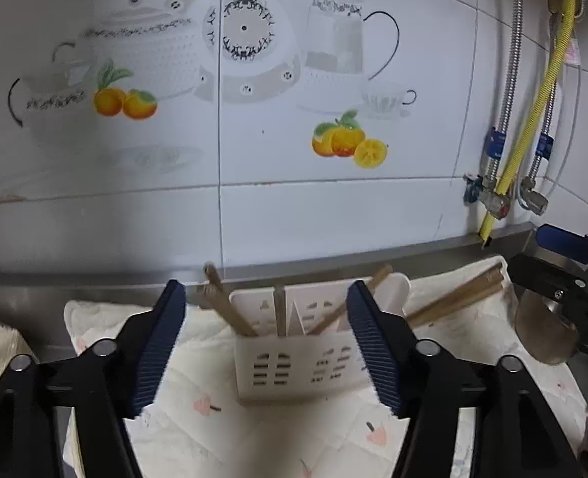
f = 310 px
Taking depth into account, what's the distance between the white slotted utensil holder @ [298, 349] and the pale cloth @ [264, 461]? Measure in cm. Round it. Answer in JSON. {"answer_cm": 14}
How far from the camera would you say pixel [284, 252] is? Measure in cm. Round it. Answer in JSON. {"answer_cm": 39}
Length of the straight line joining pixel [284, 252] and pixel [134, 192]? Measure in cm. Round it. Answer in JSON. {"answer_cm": 20}
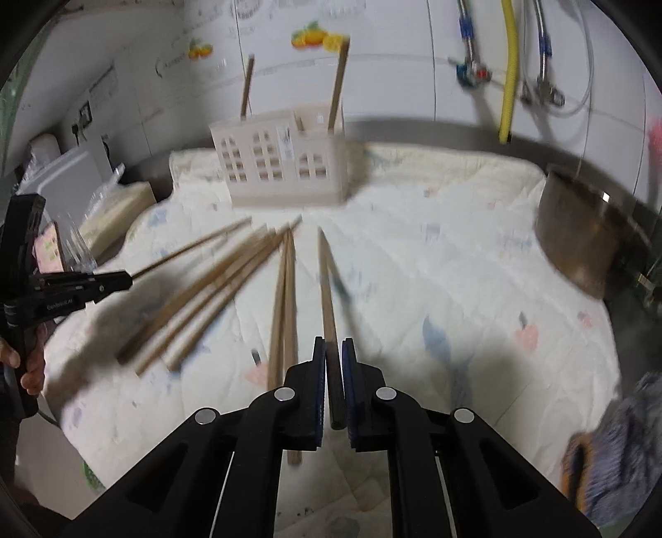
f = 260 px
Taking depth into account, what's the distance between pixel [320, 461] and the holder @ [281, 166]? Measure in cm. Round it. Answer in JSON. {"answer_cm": 33}
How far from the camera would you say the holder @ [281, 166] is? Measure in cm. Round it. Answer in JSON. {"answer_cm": 31}
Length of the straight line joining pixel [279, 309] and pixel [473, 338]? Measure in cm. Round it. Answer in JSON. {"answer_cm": 16}
